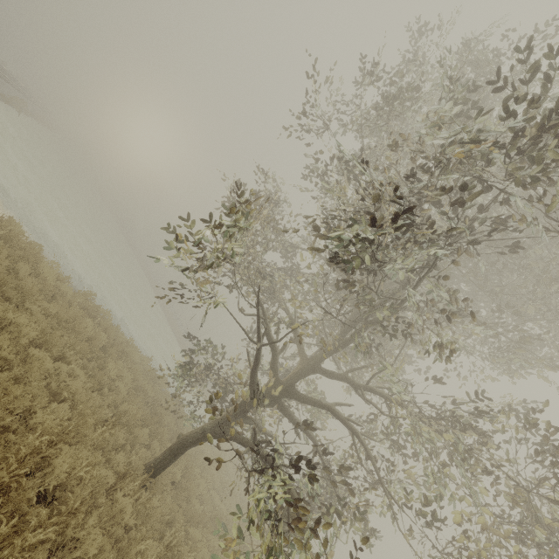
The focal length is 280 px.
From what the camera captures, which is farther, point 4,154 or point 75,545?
point 4,154

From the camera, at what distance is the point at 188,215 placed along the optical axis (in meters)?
5.50

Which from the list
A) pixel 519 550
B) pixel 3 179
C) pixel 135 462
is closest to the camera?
pixel 519 550

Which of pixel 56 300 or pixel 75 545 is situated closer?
pixel 75 545

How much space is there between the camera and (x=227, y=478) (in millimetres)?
14766

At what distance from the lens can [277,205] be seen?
1036 centimetres

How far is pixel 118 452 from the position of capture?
705cm

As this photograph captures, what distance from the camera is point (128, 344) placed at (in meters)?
11.3

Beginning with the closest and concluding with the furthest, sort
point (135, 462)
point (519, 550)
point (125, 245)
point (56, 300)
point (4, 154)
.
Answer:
1. point (519, 550)
2. point (135, 462)
3. point (56, 300)
4. point (4, 154)
5. point (125, 245)

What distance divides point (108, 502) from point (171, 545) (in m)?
1.77

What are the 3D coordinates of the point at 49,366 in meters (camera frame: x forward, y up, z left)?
(5.77, -1.80, 4.75)

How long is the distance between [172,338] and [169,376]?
85.1 ft

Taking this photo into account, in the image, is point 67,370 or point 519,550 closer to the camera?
point 519,550

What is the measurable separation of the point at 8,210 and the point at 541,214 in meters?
18.0

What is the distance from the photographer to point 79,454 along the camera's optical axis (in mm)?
5148

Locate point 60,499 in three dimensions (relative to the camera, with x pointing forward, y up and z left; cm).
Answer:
(435, -342, 341)

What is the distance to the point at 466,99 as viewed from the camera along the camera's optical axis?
5.46 metres
